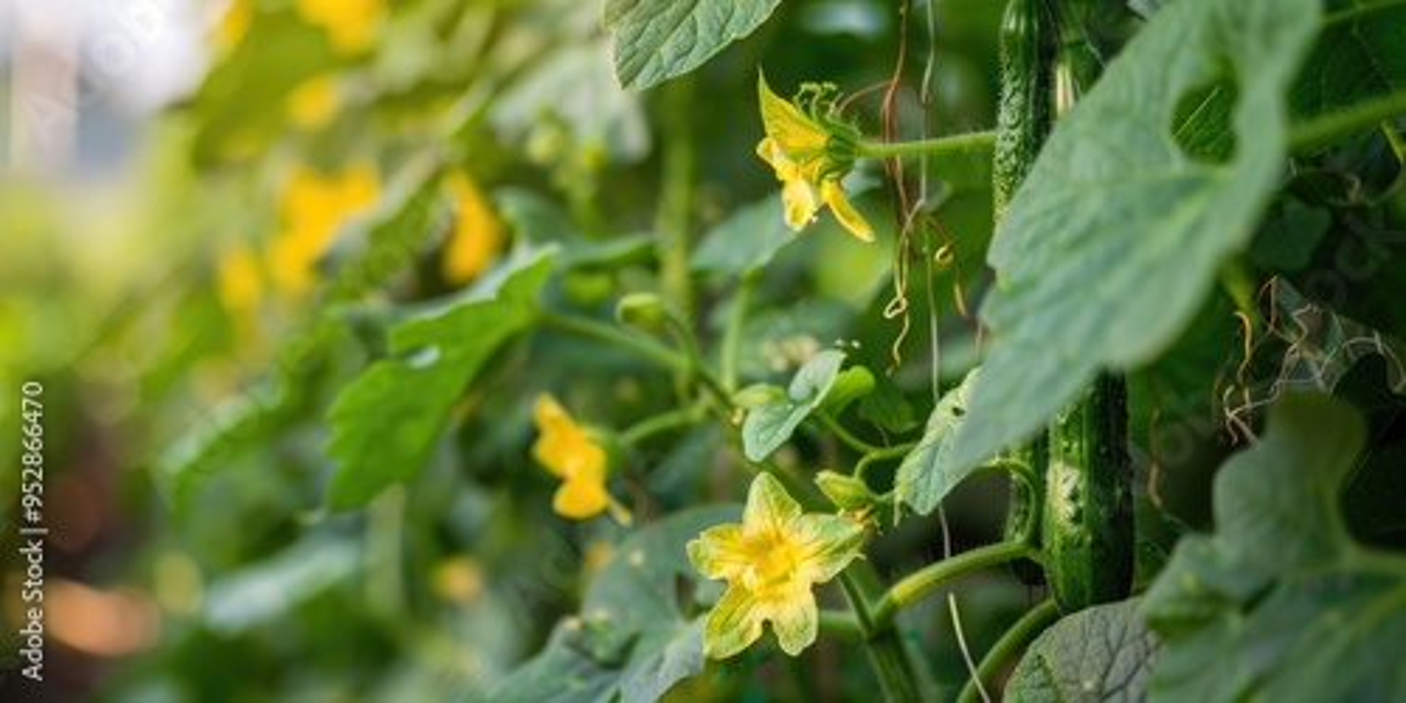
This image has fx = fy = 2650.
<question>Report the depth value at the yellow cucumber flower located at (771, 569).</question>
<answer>0.783 meters.</answer>
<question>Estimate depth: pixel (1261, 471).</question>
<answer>0.685 meters.</answer>
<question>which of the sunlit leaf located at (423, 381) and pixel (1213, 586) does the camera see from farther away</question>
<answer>The sunlit leaf located at (423, 381).</answer>
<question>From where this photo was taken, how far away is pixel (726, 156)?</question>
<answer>1.190 meters.</answer>
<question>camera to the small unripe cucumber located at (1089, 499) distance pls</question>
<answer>0.754 meters.</answer>
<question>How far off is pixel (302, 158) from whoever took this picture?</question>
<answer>1.376 meters.</answer>
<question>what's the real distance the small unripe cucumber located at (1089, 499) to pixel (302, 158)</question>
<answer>0.713 meters.</answer>
